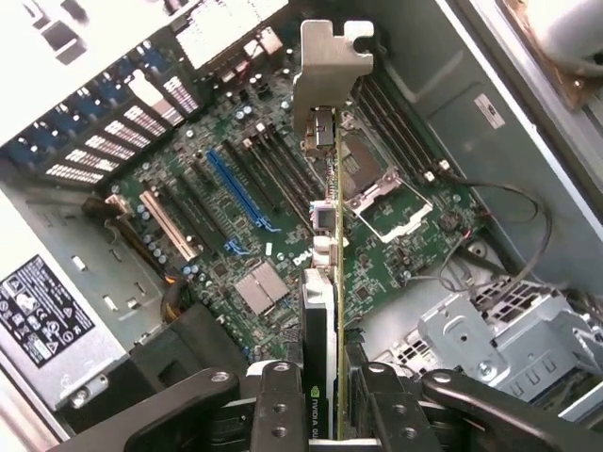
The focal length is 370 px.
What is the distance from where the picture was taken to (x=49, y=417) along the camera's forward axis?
256 mm

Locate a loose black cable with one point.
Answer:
(547, 226)

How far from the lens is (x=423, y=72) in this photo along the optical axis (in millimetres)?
352

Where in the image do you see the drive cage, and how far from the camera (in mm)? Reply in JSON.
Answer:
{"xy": [499, 339], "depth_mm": 337}

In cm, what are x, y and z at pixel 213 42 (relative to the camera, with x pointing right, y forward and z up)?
(-8.0, 33.9, 17.3)

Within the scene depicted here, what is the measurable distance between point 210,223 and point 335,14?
264 mm

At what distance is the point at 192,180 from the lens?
15.73 inches

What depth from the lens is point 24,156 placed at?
28.4cm

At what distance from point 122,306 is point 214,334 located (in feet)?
0.299

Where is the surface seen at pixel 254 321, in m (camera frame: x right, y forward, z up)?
(-0.050, 0.405, -0.099)

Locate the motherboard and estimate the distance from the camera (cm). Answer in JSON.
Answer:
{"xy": [170, 179], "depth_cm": 39.9}

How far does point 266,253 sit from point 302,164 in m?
0.105

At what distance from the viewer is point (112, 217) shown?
13.71 inches

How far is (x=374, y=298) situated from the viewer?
0.410 metres

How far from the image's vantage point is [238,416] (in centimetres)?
9.5

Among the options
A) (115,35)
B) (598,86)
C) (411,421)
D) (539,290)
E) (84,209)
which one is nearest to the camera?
(411,421)

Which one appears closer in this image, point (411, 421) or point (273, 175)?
point (411, 421)

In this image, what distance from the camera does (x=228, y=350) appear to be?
35.6 centimetres

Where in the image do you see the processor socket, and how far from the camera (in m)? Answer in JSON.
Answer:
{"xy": [375, 176], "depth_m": 0.403}

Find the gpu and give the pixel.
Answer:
(327,216)

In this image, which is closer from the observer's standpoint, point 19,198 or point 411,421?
point 411,421

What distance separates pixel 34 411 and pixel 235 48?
349 mm
